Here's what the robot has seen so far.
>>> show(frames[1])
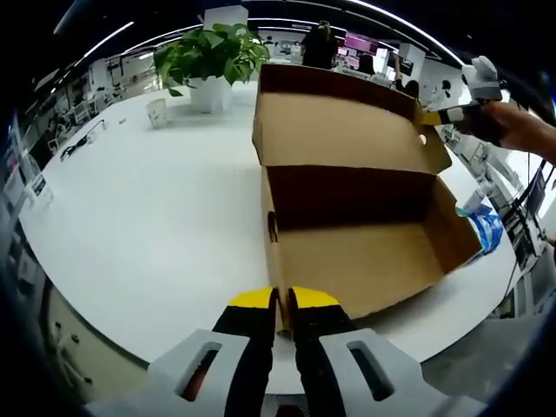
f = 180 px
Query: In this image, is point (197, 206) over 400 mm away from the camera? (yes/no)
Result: no
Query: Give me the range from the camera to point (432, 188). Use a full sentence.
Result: The estimated depth of point (432, 188) from the camera is 216 mm.
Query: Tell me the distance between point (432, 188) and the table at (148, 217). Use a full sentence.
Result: A straight line from point (432, 188) to the table at (148, 217) would be 444 mm long.
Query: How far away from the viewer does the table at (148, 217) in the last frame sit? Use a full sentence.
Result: The table at (148, 217) in the last frame is at a depth of 226 mm.
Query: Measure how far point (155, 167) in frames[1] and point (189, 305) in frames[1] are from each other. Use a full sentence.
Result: From point (155, 167) in frames[1] to point (189, 305) in frames[1] it is 283 mm.
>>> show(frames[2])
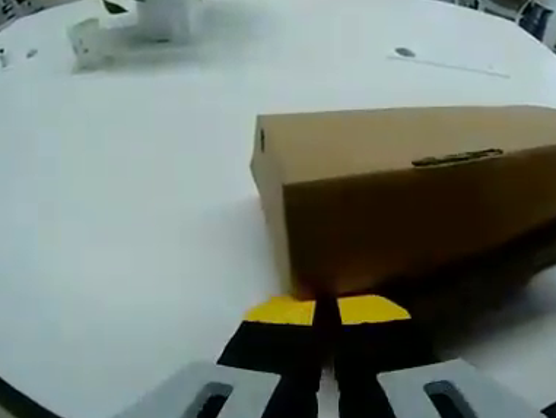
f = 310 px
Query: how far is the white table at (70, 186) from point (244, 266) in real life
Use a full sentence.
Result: From point (244, 266) to the white table at (70, 186) it is 228 mm.
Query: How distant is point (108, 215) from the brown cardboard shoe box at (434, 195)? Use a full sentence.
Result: The Euclidean distance from the brown cardboard shoe box at (434, 195) to point (108, 215) measures 289 mm.
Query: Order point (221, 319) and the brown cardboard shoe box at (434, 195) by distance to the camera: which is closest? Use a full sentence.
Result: Of point (221, 319) and the brown cardboard shoe box at (434, 195), the one in front from the camera's view is the brown cardboard shoe box at (434, 195).
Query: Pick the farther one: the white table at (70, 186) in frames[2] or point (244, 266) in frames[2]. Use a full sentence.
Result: As for the white table at (70, 186) in frames[2] and point (244, 266) in frames[2], the farther away is the white table at (70, 186) in frames[2].
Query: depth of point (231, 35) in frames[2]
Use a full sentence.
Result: Along the camera's viewing axis, point (231, 35) in frames[2] is 526 mm out.
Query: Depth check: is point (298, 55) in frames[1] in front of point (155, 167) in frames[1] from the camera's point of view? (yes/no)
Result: no
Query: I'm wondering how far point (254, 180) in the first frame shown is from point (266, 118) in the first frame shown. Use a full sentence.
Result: The distance separating point (266, 118) in the first frame shown and point (254, 180) in the first frame shown is roughly 114 mm.
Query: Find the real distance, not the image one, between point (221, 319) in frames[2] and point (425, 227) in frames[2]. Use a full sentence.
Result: The distance separating point (221, 319) in frames[2] and point (425, 227) in frames[2] is roughly 176 mm.
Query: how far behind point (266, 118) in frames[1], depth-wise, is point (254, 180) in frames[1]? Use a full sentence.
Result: With point (266, 118) in frames[1] set to zero depth, point (254, 180) in frames[1] sits at 89 mm.
